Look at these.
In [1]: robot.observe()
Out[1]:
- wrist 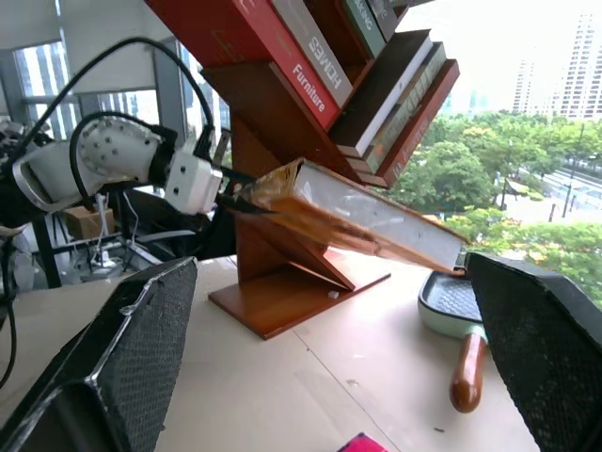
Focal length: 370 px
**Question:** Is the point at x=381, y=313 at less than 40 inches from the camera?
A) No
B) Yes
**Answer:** B)

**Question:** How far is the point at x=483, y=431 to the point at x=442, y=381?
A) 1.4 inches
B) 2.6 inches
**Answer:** B)

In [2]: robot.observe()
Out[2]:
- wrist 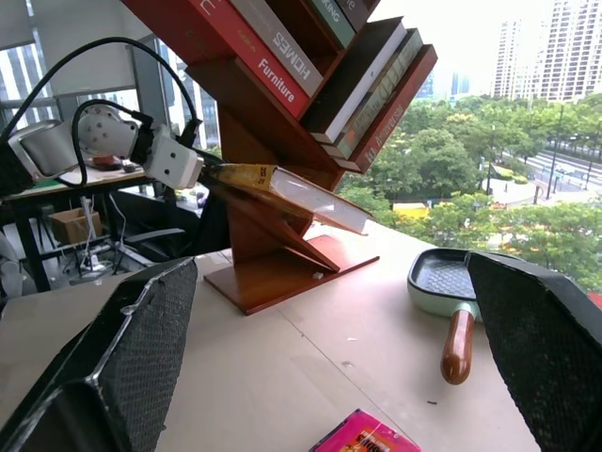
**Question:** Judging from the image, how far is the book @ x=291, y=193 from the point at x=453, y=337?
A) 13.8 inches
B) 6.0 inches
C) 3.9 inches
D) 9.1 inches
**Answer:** D)

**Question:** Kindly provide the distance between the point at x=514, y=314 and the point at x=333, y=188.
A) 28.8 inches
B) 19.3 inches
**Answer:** B)

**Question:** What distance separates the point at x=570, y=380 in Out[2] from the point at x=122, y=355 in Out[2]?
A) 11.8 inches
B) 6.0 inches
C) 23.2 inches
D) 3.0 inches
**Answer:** D)

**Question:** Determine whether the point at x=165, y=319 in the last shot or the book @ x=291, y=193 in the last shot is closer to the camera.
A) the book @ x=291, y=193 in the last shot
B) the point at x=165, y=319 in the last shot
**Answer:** B)

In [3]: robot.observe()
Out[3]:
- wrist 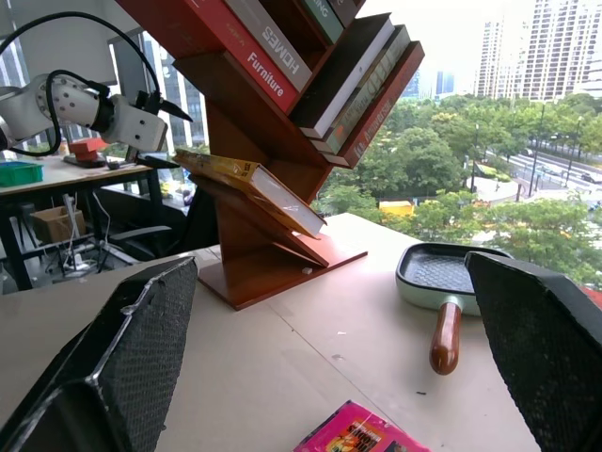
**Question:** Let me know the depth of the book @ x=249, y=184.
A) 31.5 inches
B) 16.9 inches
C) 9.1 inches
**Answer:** B)

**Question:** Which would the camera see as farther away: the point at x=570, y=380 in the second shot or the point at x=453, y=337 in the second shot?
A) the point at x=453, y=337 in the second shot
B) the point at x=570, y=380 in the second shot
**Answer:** A)

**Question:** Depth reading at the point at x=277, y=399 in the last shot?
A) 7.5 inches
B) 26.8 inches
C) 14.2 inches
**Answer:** C)

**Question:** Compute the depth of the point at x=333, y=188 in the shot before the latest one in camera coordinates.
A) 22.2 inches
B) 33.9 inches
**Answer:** A)

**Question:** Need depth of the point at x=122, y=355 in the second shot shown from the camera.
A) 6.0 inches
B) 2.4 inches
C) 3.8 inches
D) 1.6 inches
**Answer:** B)

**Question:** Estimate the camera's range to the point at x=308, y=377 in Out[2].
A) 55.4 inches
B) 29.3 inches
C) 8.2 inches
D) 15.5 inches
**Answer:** D)

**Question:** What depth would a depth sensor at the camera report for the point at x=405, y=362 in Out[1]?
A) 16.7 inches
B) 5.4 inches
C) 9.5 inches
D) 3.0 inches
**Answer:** A)

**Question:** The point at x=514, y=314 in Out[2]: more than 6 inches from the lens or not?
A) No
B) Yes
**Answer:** A)

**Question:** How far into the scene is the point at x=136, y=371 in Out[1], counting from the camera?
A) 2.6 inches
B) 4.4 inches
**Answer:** A)

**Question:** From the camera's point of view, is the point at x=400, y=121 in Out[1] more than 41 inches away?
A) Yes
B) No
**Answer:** B)

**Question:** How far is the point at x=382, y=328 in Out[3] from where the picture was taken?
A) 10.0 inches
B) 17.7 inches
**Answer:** B)

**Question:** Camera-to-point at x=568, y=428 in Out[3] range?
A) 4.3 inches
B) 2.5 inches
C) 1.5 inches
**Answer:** B)

